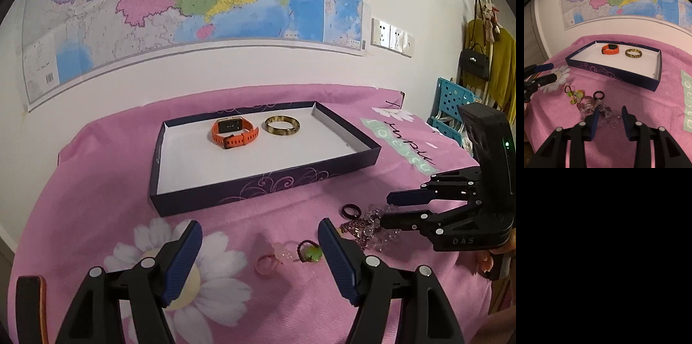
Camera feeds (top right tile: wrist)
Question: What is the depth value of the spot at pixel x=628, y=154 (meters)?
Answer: 0.076 m.

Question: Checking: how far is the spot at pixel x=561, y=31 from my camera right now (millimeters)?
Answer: 543 mm.

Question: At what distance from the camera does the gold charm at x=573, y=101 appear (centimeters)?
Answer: 15.1 cm.

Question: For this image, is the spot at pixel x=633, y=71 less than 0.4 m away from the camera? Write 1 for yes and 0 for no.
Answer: 1

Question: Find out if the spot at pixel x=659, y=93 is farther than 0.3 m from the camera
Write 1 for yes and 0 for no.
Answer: 0

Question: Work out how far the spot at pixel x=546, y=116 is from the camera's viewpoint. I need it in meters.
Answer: 0.130 m.

